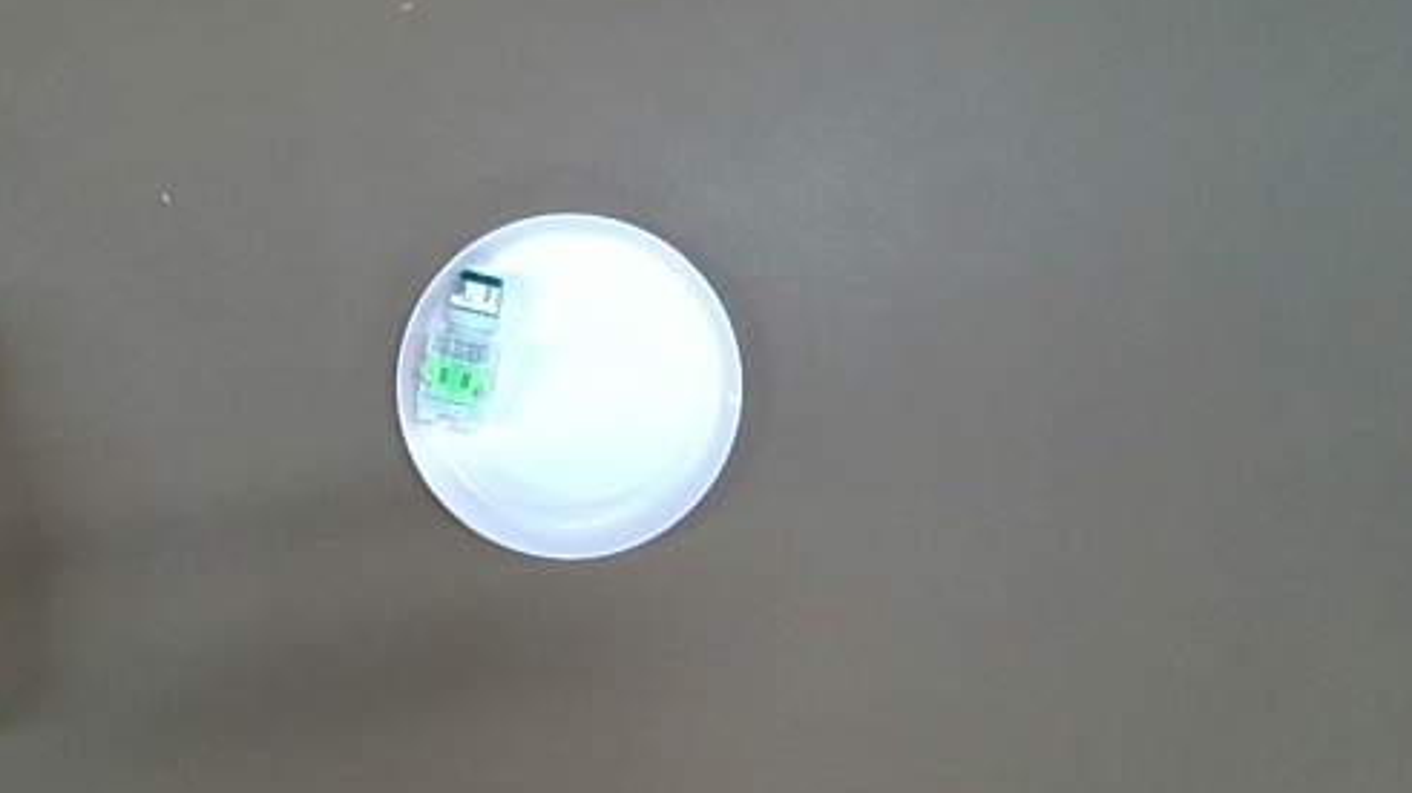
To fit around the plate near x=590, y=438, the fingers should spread 18.3 centimetres.
